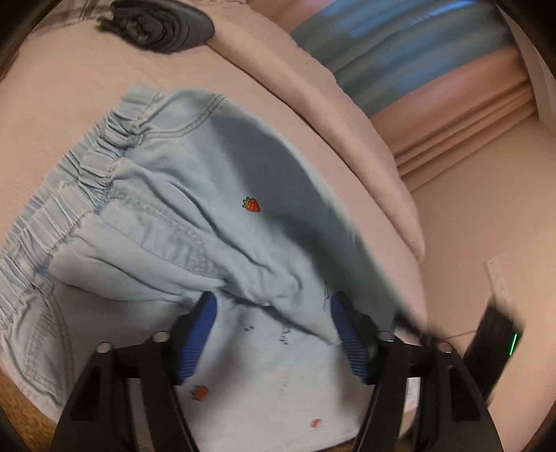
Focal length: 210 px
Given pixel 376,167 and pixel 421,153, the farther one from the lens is pixel 421,153.
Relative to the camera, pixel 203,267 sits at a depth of 15.0 centimeters.
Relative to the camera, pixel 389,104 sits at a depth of 104.9 centimeters.
